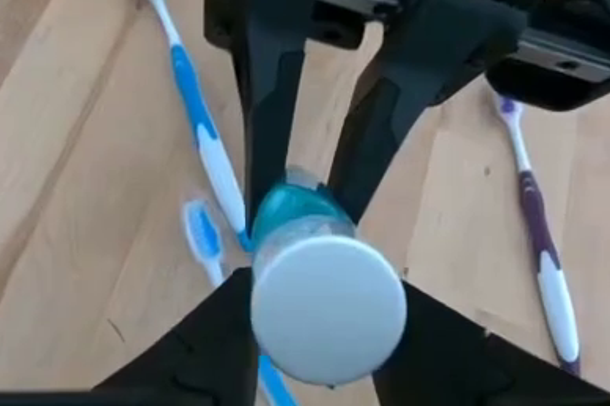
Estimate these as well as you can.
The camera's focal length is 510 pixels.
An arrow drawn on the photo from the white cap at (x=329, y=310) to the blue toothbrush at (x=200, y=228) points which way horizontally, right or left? left
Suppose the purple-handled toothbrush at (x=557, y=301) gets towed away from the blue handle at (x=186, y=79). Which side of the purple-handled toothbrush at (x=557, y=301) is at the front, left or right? right
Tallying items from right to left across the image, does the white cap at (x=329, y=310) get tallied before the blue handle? yes
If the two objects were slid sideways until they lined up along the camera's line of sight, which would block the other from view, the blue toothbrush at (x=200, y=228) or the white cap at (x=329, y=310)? the white cap
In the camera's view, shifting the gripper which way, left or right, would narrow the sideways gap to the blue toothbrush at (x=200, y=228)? left
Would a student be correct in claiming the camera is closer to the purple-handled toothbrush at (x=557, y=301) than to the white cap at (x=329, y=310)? no
